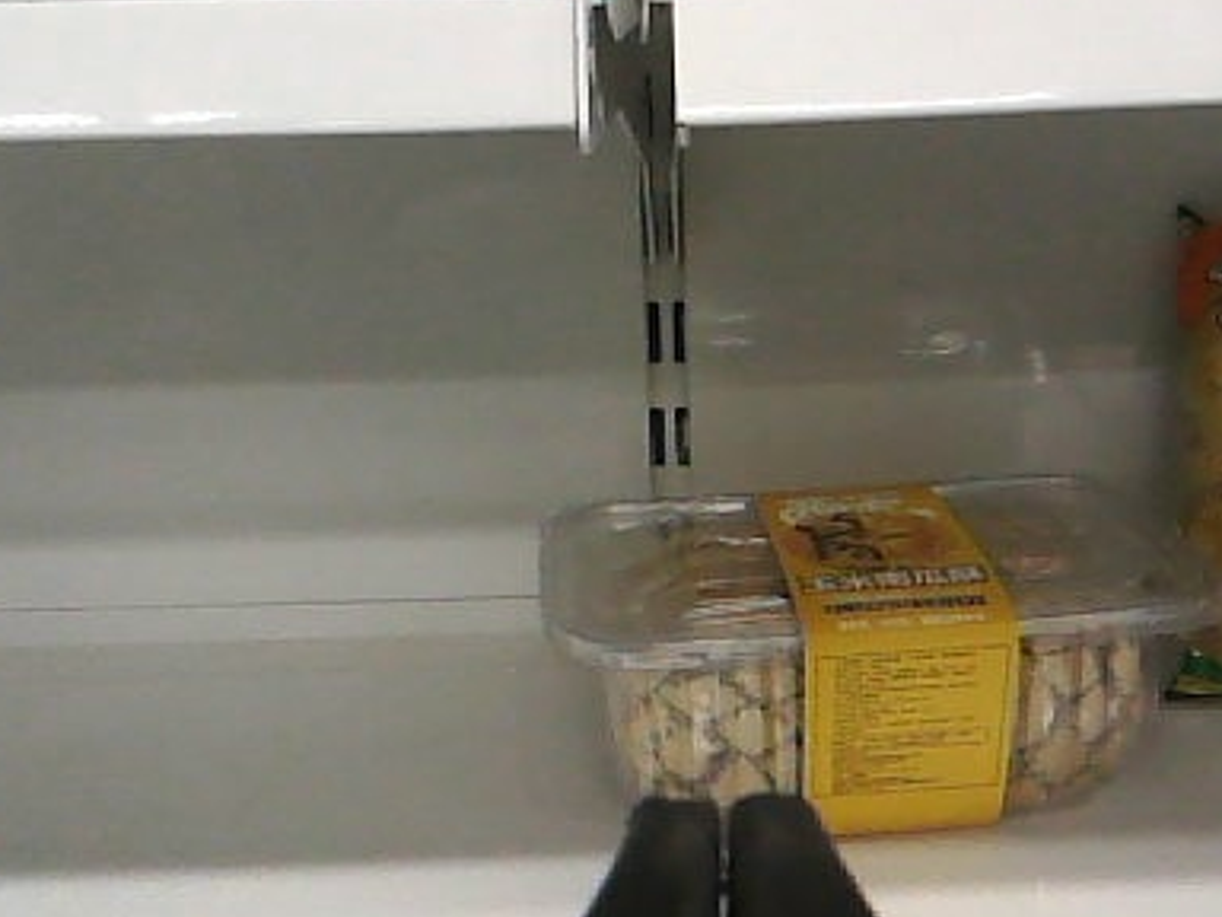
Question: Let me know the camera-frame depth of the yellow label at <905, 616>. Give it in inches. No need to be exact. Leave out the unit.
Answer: 20

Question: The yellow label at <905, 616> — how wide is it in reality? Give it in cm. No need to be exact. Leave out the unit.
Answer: 7

